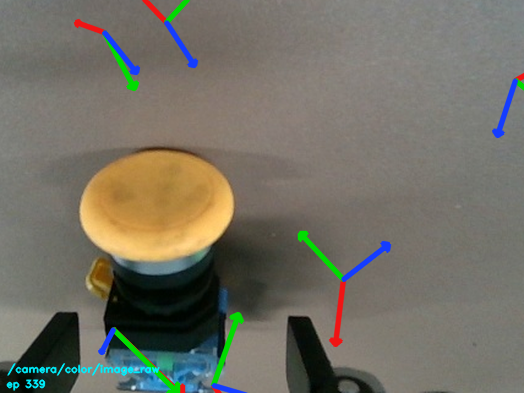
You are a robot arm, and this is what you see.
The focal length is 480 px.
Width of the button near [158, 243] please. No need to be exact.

4 cm

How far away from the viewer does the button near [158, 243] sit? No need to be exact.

11 cm

